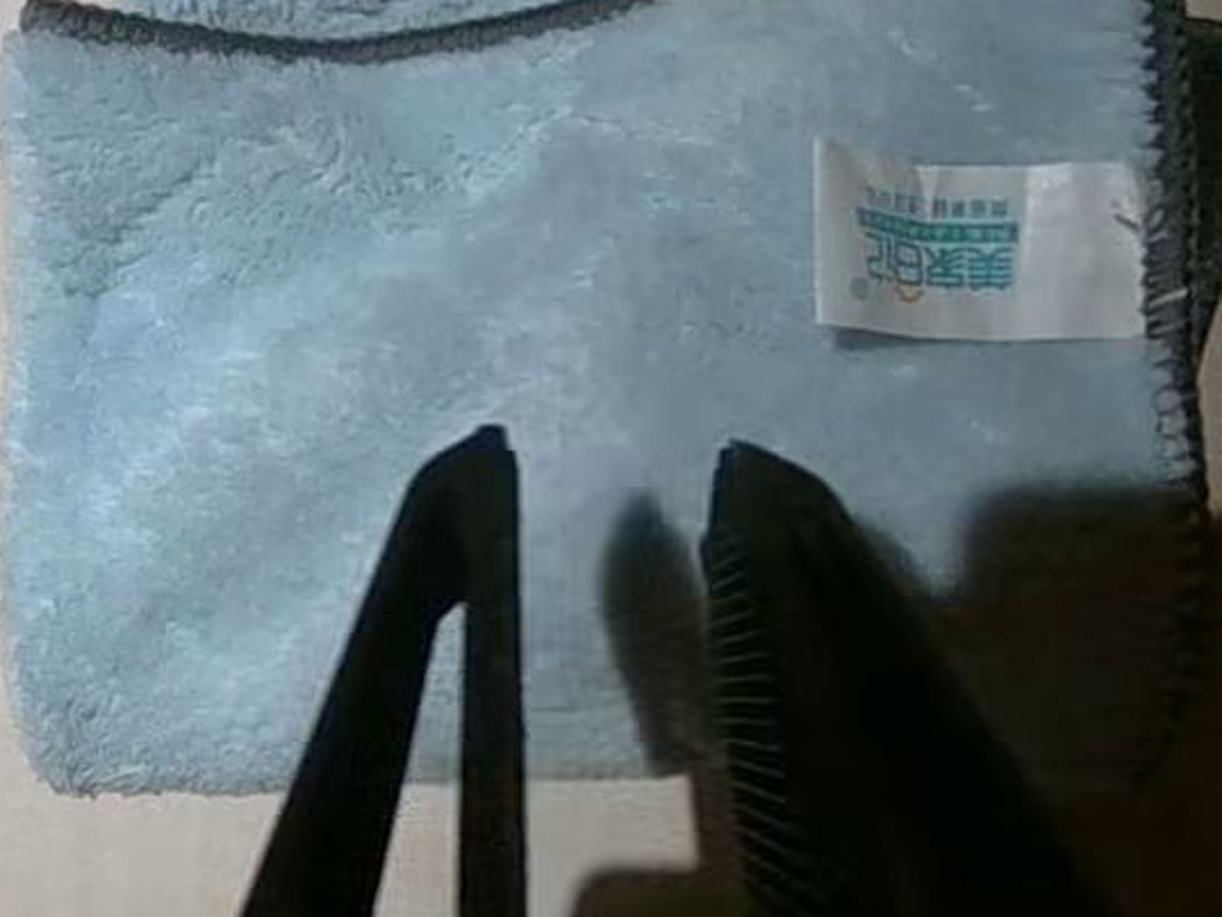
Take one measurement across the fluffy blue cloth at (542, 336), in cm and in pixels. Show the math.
Actual size ≈ 16.2 cm
Opposite edges: (14, 336), (1193, 336)
Size in the image = 1193 - 14 = 1179 px
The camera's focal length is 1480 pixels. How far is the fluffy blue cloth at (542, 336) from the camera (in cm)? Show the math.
Distance = focal length · actual size / size in the image = 1480 · 16.2 / 1179 = 20.3 cm
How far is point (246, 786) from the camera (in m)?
0.223
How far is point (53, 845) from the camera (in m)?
0.242
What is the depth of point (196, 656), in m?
0.211
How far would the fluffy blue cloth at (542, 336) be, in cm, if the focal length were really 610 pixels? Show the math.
Distance = focal length · actual size / size in the image = 610 · 16.2 / 1179 = 8.4 cm
